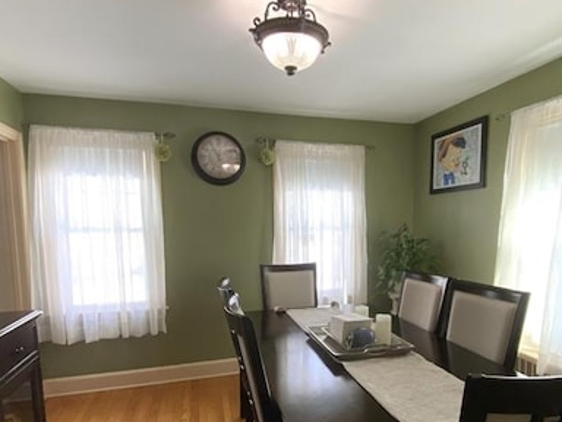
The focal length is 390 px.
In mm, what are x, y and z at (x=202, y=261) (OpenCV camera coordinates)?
(-673, 465, 3449)

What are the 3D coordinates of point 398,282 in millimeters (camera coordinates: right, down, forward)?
(1112, 676, 3489)

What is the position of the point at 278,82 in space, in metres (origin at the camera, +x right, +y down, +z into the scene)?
(0.00, -0.90, 2.95)

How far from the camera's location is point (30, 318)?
1814 mm

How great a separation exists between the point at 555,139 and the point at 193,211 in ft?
8.91

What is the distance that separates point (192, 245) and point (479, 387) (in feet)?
9.69

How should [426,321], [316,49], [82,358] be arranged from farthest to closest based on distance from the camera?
[82,358] > [426,321] > [316,49]

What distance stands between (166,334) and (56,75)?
2.08m

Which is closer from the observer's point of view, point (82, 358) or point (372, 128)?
point (82, 358)

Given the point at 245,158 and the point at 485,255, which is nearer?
the point at 485,255

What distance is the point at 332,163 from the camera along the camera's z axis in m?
3.64

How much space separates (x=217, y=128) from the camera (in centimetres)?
352

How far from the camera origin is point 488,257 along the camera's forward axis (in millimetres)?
2870

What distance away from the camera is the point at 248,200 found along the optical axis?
139 inches

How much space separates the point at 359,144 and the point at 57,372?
3289mm

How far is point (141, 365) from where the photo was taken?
3295 mm

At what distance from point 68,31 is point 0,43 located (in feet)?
1.54

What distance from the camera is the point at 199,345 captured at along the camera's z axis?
3.41 metres

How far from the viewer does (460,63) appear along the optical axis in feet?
8.38

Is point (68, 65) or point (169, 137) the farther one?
point (169, 137)

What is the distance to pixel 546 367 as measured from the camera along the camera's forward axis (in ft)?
6.87

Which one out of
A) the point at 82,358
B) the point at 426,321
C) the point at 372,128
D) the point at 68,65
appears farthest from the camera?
the point at 372,128

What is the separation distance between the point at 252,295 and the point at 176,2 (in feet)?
7.66
